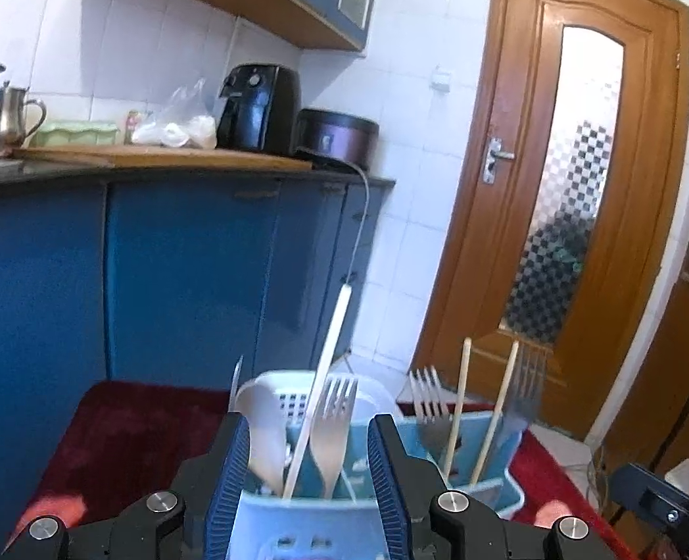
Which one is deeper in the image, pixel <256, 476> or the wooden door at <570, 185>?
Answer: the wooden door at <570, 185>
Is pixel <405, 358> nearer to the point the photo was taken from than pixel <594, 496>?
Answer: no
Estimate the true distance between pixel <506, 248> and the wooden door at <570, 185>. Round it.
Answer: 0.4 meters
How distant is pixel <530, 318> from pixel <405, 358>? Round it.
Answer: 0.6 meters
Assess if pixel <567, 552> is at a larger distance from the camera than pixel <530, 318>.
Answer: no
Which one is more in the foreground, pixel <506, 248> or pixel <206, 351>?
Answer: pixel <206, 351>
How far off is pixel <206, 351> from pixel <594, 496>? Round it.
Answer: 1.4 meters
